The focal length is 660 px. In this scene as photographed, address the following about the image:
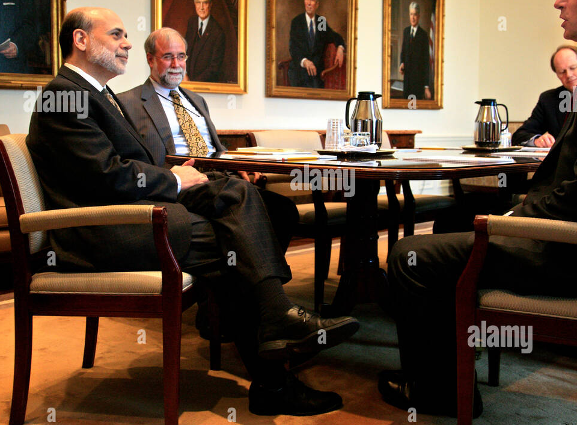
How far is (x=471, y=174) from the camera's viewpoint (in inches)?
96.9

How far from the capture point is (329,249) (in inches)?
141

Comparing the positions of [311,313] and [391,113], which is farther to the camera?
[391,113]

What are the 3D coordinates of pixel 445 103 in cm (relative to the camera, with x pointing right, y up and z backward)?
(189, 132, -787)

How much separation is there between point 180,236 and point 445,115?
20.3ft

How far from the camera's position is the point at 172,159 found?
3.15 m

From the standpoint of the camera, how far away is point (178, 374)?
2.13m

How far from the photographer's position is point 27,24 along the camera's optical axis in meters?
4.78

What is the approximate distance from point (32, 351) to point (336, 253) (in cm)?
272

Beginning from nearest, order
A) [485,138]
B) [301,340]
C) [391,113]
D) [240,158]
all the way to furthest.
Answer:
[301,340]
[240,158]
[485,138]
[391,113]

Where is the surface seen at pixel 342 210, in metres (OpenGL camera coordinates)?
(0.29, 0.01, -3.52)

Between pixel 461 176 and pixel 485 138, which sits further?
pixel 485 138

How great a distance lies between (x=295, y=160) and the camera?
256cm

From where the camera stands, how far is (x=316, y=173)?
2.40 m

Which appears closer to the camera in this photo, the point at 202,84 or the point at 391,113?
the point at 202,84

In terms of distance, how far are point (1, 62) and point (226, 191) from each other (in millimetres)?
3075

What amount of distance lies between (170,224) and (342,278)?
1126mm

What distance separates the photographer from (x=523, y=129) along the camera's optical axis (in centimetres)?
458

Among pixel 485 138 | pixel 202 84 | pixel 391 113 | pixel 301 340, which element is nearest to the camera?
pixel 301 340

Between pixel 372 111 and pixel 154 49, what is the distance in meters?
1.71

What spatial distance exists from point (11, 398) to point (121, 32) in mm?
1467

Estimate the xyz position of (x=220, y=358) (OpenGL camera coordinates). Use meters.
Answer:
(-0.29, -0.63, -2.86)

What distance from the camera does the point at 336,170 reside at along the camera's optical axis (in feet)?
7.58
